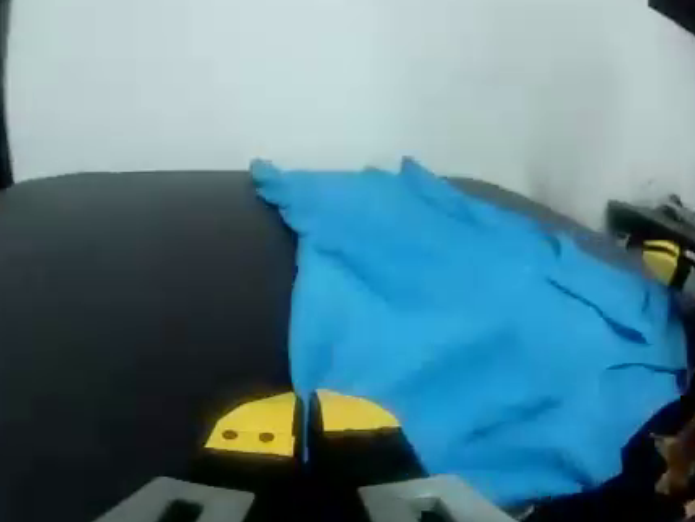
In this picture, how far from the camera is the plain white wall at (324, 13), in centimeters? about 57.7 centimeters
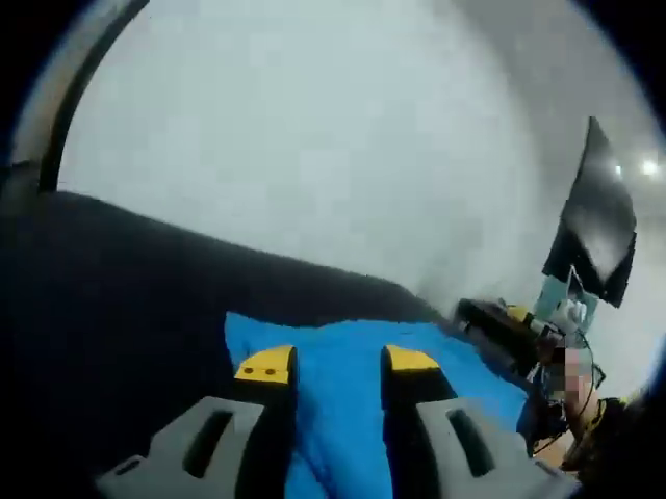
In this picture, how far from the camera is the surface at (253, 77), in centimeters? about 36.9 centimeters
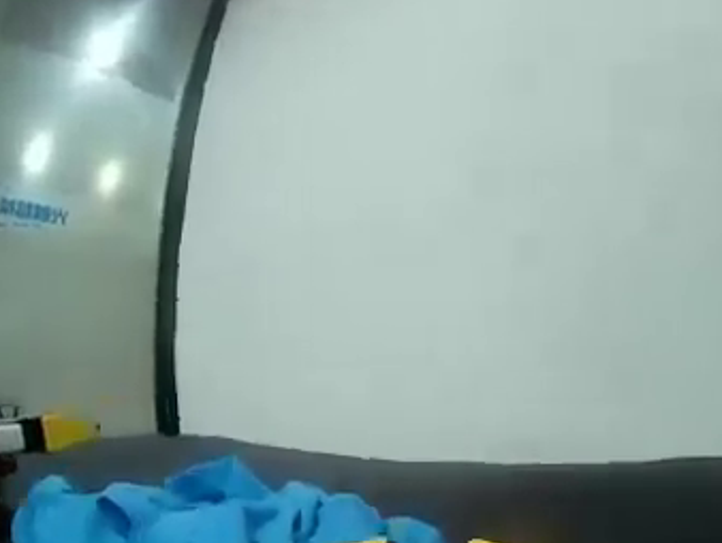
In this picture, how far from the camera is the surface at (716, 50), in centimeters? about 47.5 centimeters
